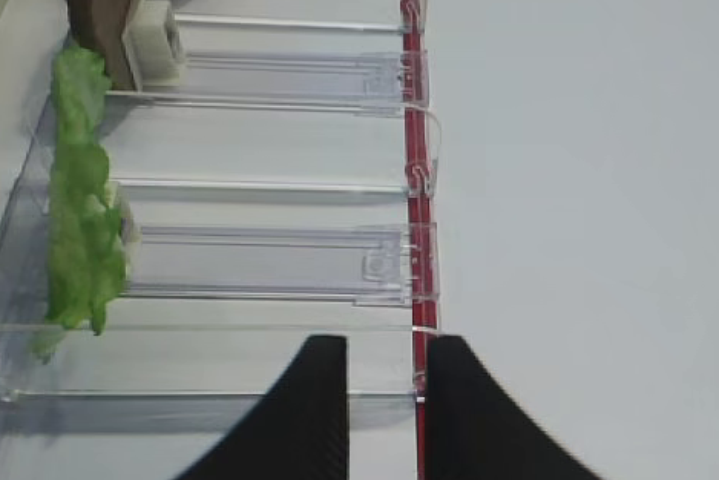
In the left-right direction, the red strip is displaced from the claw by 1.4 cm right.
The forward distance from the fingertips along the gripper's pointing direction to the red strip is 26.6 cm.
